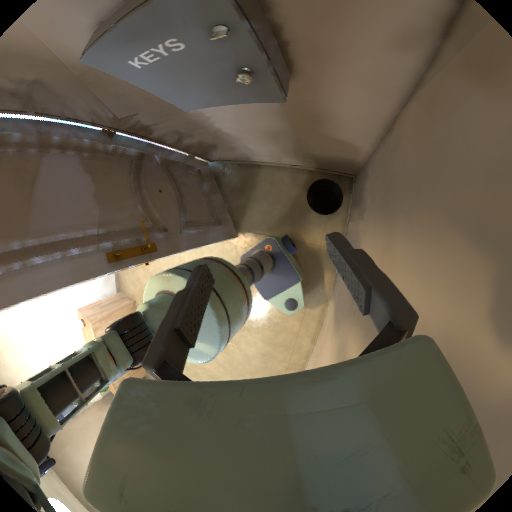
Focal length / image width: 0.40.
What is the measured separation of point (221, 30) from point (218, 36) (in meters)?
0.014

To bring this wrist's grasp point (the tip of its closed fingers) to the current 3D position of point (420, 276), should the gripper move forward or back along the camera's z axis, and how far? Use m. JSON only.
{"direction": "forward", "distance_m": 0.114}

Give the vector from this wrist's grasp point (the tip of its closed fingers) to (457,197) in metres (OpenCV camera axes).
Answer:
(0.253, -0.078, 0.027)

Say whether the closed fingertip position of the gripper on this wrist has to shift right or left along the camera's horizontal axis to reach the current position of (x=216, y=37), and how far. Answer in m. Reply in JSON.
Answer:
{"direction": "left", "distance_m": 0.061}

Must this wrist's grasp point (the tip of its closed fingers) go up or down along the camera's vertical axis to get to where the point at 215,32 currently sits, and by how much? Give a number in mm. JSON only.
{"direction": "up", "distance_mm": 312}

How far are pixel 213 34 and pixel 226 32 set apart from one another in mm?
21

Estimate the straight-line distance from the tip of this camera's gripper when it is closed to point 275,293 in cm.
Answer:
136.8

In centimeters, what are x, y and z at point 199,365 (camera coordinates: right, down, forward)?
(-72.3, 140.1, 227.1)

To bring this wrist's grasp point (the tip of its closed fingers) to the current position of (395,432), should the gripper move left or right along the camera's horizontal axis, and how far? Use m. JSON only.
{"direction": "right", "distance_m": 0.016}

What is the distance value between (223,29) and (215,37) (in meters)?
0.018

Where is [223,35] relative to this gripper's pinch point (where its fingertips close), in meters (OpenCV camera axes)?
(-0.051, -0.295, 0.017)

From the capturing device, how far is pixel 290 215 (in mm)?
1561

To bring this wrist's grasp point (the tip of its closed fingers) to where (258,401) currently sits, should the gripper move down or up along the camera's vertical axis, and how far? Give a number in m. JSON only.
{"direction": "down", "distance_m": 0.027}

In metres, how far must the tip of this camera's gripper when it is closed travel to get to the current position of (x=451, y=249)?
0.244

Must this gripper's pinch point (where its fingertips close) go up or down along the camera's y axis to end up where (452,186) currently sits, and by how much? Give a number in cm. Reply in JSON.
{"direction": "up", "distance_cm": 9.7}

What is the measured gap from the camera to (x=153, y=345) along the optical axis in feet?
0.247

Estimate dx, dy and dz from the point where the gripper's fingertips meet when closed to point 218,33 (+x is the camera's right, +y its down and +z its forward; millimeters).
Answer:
(-59, -306, 18)

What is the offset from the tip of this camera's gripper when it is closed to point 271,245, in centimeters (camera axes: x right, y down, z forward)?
(10.0, -7.5, 127.5)

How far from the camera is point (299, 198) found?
151.0cm

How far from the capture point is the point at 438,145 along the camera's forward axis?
19.8 centimetres
